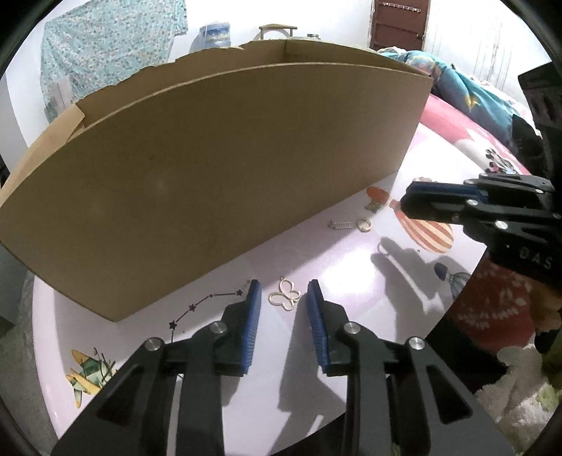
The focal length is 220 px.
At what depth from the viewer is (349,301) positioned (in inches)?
4.87

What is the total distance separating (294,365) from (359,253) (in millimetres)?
85

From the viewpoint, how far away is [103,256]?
0.07 m

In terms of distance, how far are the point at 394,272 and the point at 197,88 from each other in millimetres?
151

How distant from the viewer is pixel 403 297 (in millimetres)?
124

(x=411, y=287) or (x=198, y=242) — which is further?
(x=411, y=287)

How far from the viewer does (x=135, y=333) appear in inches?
4.19

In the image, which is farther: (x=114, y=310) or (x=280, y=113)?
(x=114, y=310)

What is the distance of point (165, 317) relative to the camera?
11.5cm

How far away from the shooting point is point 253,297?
4.13 inches

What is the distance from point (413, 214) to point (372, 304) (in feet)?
0.20

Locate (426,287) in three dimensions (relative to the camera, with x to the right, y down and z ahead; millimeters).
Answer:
(104, 36, 128)

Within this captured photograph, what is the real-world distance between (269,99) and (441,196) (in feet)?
0.34

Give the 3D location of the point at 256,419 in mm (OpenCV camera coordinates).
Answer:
(-13, 97, 85)

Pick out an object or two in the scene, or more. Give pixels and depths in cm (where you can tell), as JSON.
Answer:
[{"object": "silver charm", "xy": [340, 223], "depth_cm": 15.7}, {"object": "thin star chain", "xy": [192, 307]}, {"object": "box wall", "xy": [210, 175], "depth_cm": 8.1}, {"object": "gold butterfly pendant", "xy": [283, 297], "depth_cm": 12.5}]

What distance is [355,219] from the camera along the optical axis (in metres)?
0.16

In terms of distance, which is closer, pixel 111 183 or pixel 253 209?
pixel 111 183

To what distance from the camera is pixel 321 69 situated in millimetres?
66
